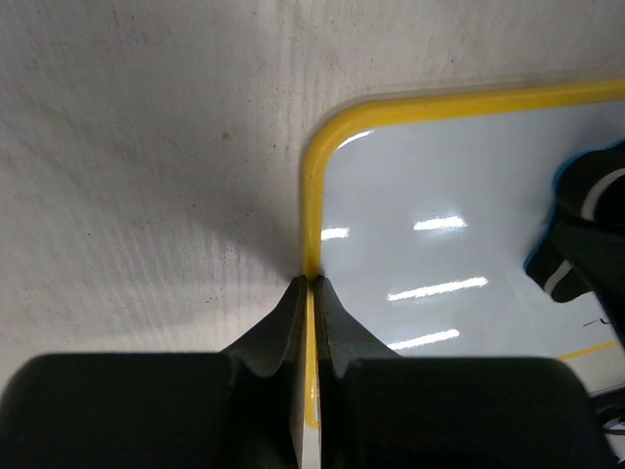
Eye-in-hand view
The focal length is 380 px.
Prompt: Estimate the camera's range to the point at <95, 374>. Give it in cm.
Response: Around 3.3 cm.

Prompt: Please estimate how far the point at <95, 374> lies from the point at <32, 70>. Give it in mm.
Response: Around 82 mm.

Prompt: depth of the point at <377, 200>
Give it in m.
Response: Around 0.131 m.

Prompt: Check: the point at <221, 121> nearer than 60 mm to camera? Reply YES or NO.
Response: NO.

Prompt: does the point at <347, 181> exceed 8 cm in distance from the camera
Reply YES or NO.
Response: YES.

